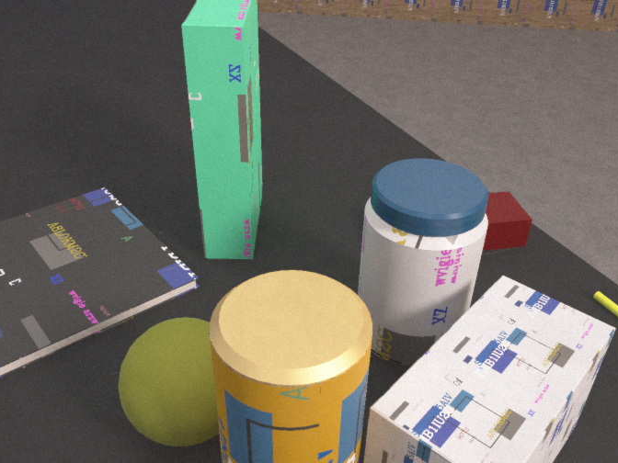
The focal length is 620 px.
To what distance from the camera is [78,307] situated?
419 mm

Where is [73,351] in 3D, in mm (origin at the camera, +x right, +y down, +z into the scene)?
(-150, 76, 398)

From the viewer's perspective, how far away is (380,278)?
1.178ft

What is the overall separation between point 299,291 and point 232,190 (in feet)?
0.64

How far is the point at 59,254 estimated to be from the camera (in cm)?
46.5

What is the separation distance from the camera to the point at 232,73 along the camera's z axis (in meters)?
0.39

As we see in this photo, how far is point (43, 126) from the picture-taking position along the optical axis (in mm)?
661

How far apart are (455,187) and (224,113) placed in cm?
16.0

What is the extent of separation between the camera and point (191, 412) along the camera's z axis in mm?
305

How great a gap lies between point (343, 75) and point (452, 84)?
48.5 cm

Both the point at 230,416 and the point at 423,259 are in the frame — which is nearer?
the point at 230,416

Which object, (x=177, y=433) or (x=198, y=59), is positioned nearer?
(x=177, y=433)

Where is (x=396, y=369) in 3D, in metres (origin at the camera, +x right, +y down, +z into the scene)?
(0.055, 0.087, 0.389)

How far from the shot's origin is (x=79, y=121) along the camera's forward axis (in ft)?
2.21

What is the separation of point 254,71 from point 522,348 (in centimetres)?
27.5

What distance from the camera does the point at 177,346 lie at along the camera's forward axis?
0.31 metres

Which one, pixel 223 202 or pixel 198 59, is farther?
pixel 223 202

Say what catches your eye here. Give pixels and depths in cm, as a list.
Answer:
- jar [419, 254]: 33.5 cm
- ball [171, 383]: 30.3 cm
- box [225, 122]: 41.3 cm
